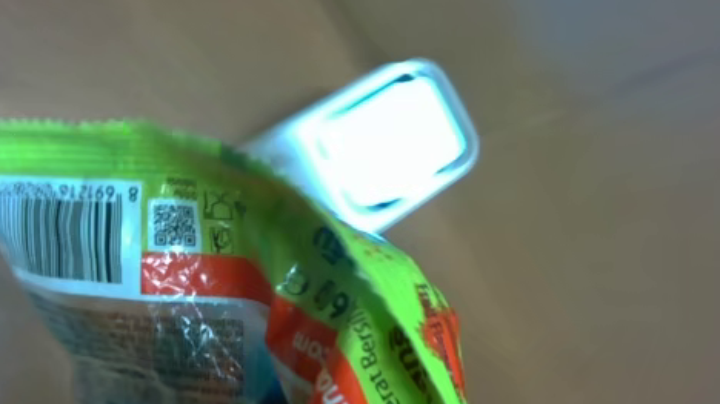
### Range to pixel (570, 68)?
Options: 0.211 m | 0.376 m
0.376 m

### I want the one farther from the camera, pixel (516, 235) or pixel (308, 103).
Options: pixel (308, 103) | pixel (516, 235)
pixel (516, 235)

### is the camera less than 0.15 m away from pixel (65, 59)
Options: No | Yes
No

### Give the depth of pixel (334, 186) relative to the camera.
Options: 0.646 m | 1.273 m | 0.328 m
0.328 m

### How far is pixel (242, 108) from me, looking through this camera?
Options: 0.727 m | 0.349 m
0.349 m

### What is the distance between the camera and pixel (393, 82)?
Options: 0.619 m | 0.334 m
0.334 m

### How far is pixel (242, 108) located from pixel (308, 103)?
Options: 0.056 m | 0.115 m | 0.236 m
0.056 m

